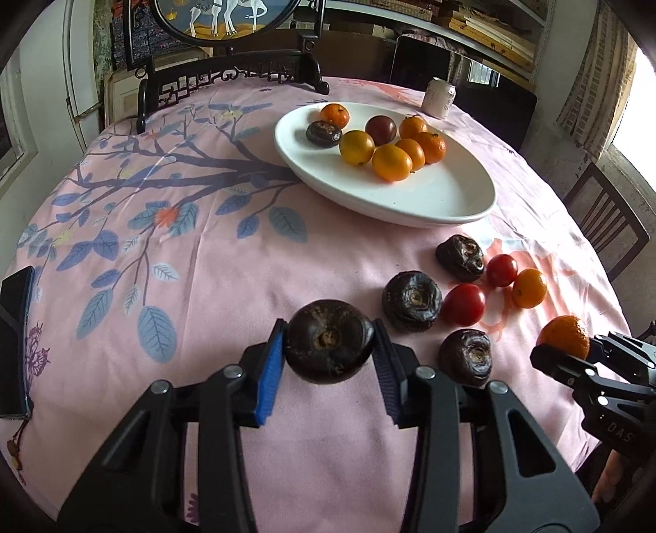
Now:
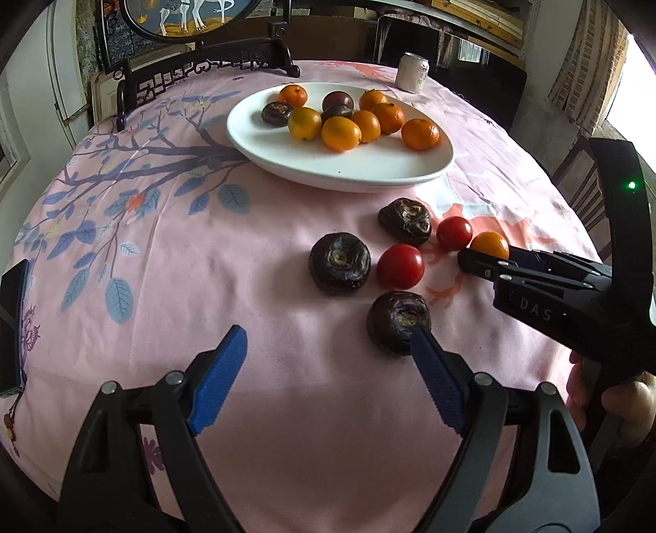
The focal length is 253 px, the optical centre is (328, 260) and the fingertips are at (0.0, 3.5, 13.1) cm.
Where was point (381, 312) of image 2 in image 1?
[455, 350]
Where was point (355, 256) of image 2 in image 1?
[430, 296]
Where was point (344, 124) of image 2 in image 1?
[396, 153]
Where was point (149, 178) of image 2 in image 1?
[181, 189]
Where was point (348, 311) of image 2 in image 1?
[419, 348]
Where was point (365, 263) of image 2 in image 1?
[439, 302]
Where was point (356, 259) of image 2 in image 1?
[431, 299]
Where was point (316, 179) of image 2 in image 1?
[375, 209]
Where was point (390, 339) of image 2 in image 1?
[464, 375]
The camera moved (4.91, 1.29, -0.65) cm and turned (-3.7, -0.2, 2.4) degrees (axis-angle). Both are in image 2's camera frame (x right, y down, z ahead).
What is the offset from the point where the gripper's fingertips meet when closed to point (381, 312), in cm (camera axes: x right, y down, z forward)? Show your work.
Match in image 1: (455, 350)
Lens distortion: too large to triangulate
Estimated depth: about 14.0 cm
Right of the camera = (x - centre x) * depth / focal length = (381 - 328) * 14.0 / 253 = 2.9 cm
Down from the camera = (y - centre y) * depth / focal length = (312 - 260) * 14.0 / 253 = 2.9 cm
Offset = (right, down, depth) - fingertips = (2.9, 2.9, 14.0) - (0.0, 3.5, 13.1) = (2.9, -0.6, 0.9) cm
Between the fingers? maybe
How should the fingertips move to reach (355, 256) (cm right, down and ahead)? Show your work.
Match in image 1: (430, 296)
Lens distortion: too large to triangulate
Estimated depth: about 15.8 cm
Right of the camera = (x - centre x) * depth / focal length = (355 - 328) * 15.8 / 253 = 1.7 cm
Down from the camera = (y - centre y) * depth / focal length = (256 - 260) * 15.8 / 253 = -0.2 cm
Offset = (right, down, depth) - fingertips = (1.7, -0.2, 15.8) - (0.0, 3.5, 13.1) = (1.7, -3.7, 2.7) cm
Between the fingers? no
